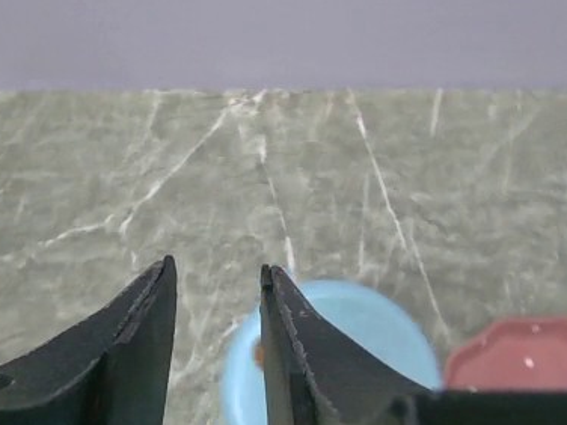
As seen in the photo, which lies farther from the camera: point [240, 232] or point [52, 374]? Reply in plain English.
Looks like point [240, 232].
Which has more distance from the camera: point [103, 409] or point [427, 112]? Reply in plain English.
My answer is point [427, 112].
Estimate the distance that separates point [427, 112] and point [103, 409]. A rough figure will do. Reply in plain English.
Somewhere around 56 cm.
